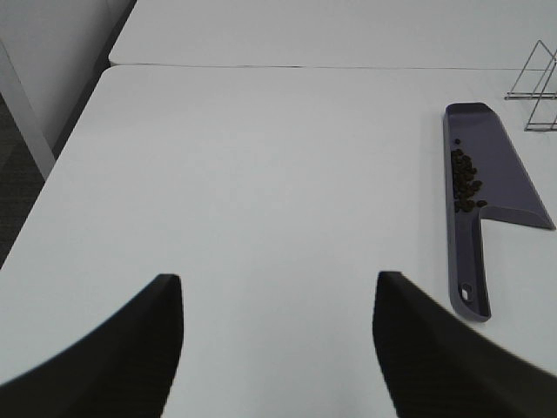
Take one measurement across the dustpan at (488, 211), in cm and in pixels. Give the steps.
Physical size: about 12.1 cm
Edges: (447, 213), (546, 210)
Size in the image = sqrt((546 - 447)^2 + (213 - 210)^2) = 99 px
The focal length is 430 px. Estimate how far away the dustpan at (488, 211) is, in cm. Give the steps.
Distance = focal length * physical size / size in the image = 430 * 12.1 / 99 = 52.6 cm
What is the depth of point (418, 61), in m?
0.733
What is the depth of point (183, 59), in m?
0.729
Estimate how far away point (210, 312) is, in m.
0.414
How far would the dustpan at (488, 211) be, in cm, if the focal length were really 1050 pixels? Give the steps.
Distance = focal length * physical size / size in the image = 1050 * 12.1 / 99 = 128.3 cm
